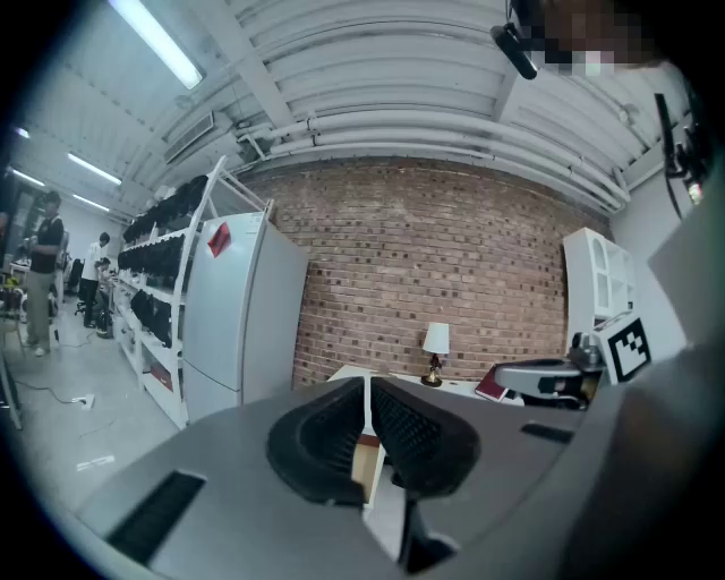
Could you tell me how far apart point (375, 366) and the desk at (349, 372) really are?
7.8 inches
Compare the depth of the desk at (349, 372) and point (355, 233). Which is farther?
point (355, 233)
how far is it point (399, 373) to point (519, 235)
56.0 inches
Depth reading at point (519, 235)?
41.1 inches
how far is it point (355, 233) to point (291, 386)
50.1 inches
